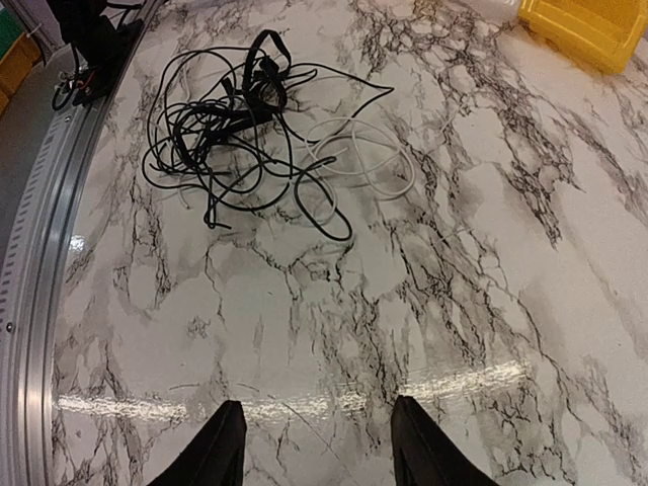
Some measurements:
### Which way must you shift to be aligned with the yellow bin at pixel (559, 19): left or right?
right

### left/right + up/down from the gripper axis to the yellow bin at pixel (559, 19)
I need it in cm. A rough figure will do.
24 right and 18 up

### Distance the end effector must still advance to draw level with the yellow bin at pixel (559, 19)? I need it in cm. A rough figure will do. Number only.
24

